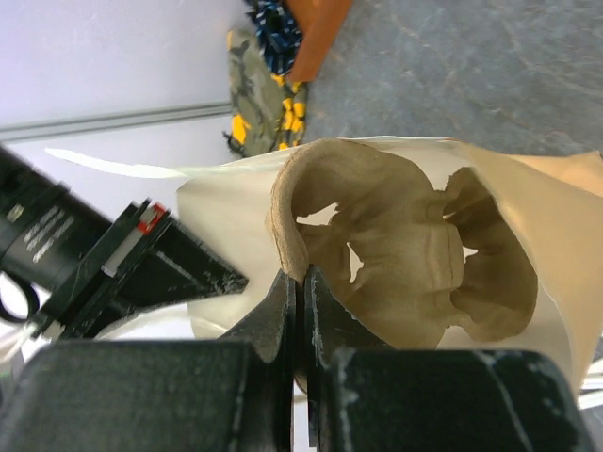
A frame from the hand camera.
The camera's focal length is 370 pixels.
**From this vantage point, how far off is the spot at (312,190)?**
About 15.8 cm from the camera.

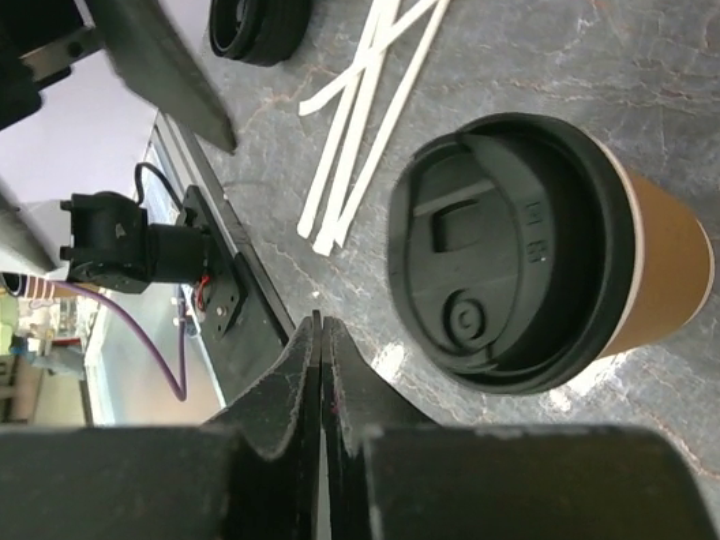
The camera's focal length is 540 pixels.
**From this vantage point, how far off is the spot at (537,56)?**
About 27.4 cm from the camera.

